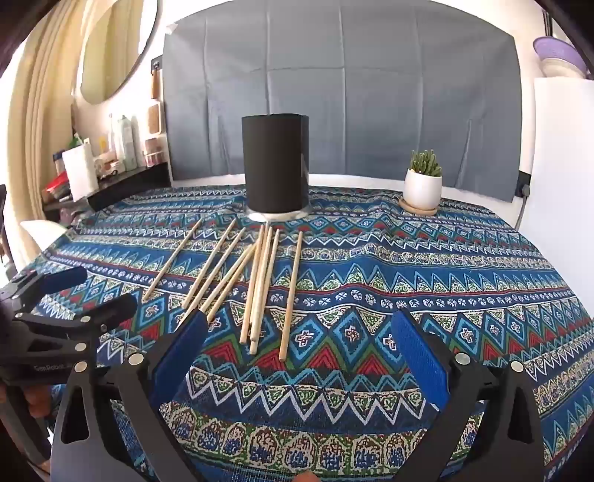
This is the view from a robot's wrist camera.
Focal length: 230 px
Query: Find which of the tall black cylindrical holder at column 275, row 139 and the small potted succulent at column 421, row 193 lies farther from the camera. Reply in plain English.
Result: Of the tall black cylindrical holder at column 275, row 139 and the small potted succulent at column 421, row 193, the more distant from the viewpoint is the small potted succulent.
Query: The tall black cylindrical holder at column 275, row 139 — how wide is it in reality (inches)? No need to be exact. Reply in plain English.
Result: The width of the tall black cylindrical holder at column 275, row 139 is 4 inches.
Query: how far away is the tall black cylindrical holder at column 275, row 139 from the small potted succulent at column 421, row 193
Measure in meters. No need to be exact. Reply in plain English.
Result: In the real scene, the small potted succulent at column 421, row 193 and the tall black cylindrical holder at column 275, row 139 are separated by 0.28 meters, point to point.
